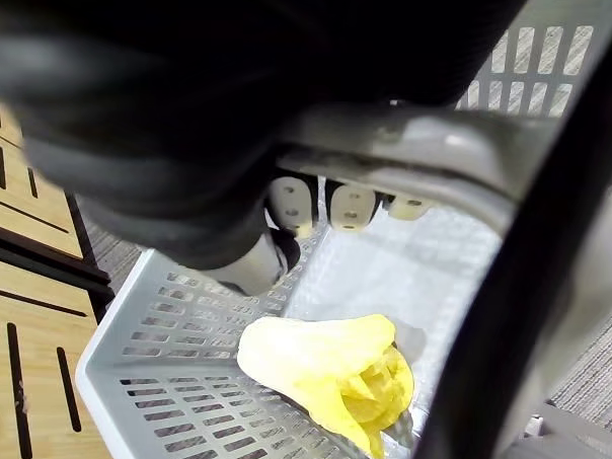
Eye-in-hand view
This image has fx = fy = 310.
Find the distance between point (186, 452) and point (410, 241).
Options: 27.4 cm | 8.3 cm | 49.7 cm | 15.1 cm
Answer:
27.4 cm
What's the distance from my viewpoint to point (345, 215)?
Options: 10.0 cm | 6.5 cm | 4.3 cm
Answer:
10.0 cm
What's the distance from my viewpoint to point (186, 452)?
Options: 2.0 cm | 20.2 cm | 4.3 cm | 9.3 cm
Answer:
20.2 cm
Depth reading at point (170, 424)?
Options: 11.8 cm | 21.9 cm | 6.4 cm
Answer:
21.9 cm
